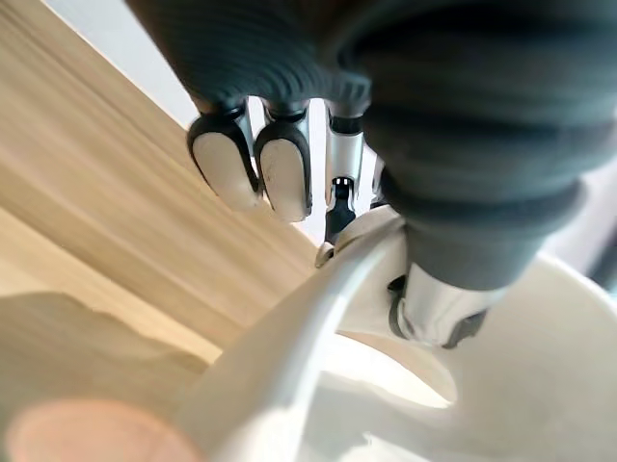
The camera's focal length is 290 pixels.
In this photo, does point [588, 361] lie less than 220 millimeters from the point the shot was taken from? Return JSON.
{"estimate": true}

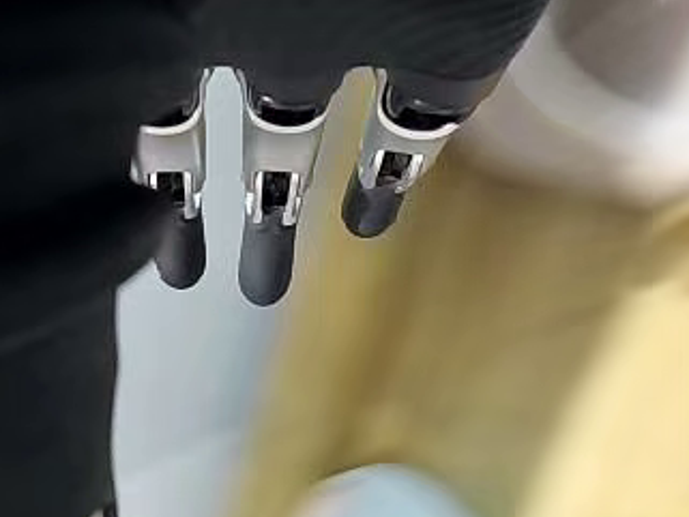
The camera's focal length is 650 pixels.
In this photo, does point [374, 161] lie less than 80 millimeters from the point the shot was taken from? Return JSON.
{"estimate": false}

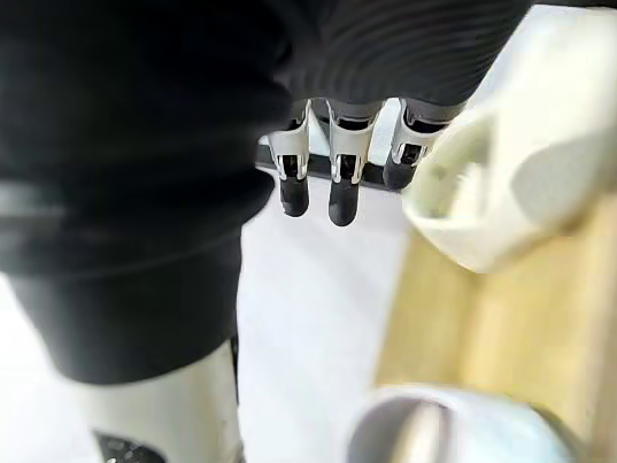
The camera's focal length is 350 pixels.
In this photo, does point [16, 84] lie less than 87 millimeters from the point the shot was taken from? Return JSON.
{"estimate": true}

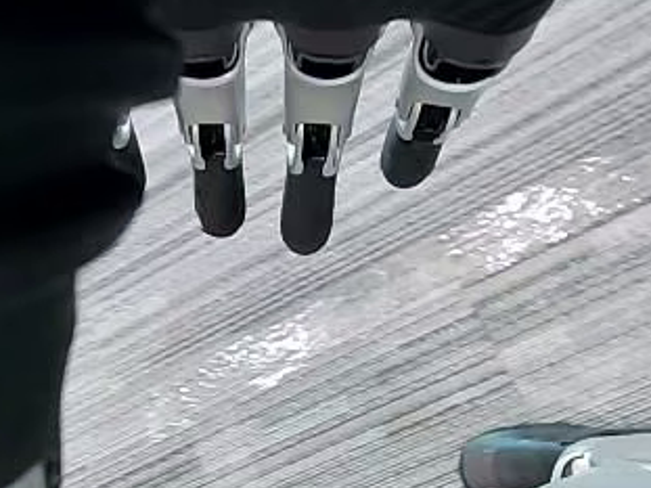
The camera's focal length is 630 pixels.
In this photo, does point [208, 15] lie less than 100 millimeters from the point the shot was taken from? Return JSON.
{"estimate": true}

